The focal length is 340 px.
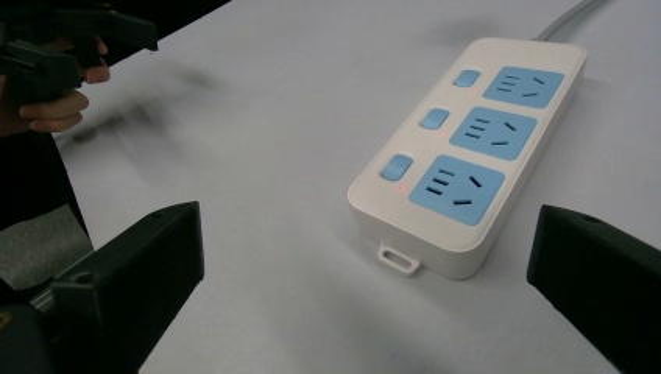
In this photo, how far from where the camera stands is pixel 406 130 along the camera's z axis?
0.20 meters

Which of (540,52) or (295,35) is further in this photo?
(295,35)

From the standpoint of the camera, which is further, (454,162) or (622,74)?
(622,74)

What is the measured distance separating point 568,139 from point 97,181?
369 millimetres

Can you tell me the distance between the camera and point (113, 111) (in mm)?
401

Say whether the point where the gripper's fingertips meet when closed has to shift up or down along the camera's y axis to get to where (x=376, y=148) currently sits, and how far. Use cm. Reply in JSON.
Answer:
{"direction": "up", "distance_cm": 3.3}

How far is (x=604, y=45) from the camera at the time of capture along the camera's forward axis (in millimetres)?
241

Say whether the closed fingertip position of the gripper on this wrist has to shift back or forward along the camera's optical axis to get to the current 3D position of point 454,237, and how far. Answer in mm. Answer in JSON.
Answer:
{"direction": "forward", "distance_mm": 33}

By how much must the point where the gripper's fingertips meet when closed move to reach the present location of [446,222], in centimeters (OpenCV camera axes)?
(4.3, 0.9, 3.9)

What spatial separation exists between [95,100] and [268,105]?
283 millimetres

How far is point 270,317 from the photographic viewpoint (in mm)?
176

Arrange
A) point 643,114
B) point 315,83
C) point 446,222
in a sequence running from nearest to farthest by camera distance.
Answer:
point 446,222 → point 643,114 → point 315,83

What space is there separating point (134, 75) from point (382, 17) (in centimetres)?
33.8

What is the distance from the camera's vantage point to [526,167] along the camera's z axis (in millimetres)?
165

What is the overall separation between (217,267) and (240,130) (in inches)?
5.28

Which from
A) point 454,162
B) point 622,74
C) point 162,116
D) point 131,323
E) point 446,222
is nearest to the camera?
point 131,323

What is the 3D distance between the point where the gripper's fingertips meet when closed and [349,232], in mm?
87

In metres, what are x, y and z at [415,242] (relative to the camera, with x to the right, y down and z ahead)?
(0.039, 0.025, 0.155)

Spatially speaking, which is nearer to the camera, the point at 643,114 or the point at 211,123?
the point at 643,114

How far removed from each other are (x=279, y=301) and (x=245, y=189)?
0.309ft

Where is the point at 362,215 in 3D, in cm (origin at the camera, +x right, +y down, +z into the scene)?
(1.6, 1.5, 17.2)

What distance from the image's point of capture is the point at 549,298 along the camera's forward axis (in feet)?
0.28

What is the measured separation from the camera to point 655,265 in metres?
0.06

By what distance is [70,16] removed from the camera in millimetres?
296

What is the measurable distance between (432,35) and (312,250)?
0.24 metres

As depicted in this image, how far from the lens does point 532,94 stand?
0.19 m

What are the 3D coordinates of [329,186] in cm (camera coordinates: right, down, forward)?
(0.0, 0.0, 22.5)
